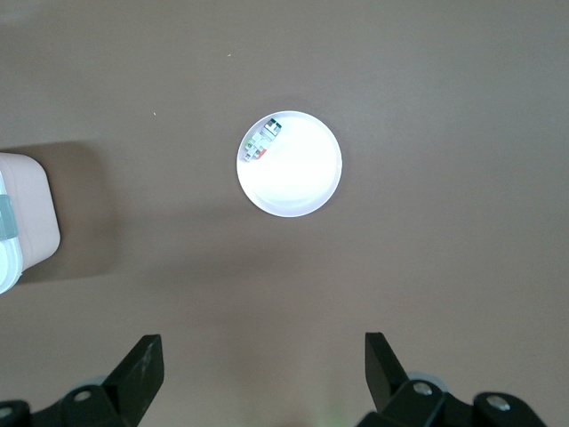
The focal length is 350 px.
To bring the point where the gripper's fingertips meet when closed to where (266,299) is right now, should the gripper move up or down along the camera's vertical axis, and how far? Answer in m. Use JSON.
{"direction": "down", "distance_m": 0.103}

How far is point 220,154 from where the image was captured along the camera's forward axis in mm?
621

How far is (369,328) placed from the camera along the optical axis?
2.195 ft

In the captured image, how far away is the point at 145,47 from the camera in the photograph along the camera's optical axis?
594 mm

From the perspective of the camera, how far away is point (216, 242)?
2.128ft

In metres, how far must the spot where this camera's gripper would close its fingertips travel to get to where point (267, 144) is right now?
0.46

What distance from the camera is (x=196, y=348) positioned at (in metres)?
0.69

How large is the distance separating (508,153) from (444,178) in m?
0.12

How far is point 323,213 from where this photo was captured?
2.080 feet

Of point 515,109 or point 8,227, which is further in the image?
point 515,109

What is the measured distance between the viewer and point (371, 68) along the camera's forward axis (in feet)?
1.93

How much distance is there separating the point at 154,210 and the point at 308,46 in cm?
40.2

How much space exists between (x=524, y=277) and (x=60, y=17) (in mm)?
958

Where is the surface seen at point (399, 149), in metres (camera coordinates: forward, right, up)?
(0.610, 0.201, 0.117)

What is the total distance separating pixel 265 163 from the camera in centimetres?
61.8

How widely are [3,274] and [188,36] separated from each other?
47.7 cm

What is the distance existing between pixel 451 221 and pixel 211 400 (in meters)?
0.59

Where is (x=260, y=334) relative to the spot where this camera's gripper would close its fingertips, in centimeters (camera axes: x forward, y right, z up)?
(51.3, -4.0, -17.5)

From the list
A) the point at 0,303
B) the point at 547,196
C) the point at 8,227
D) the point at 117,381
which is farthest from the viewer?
the point at 0,303

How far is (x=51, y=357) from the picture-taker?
699 millimetres

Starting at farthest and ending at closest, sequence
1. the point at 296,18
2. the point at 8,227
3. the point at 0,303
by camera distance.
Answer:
the point at 0,303
the point at 296,18
the point at 8,227

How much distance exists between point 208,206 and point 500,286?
0.57 metres

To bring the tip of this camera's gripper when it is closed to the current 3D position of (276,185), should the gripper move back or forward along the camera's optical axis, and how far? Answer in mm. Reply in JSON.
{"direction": "forward", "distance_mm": 460}

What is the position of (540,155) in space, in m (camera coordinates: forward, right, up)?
(0.605, 0.452, 0.106)

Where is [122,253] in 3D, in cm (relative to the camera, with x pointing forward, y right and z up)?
(65.7, -31.5, -7.3)

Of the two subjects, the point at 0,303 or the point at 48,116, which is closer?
the point at 48,116
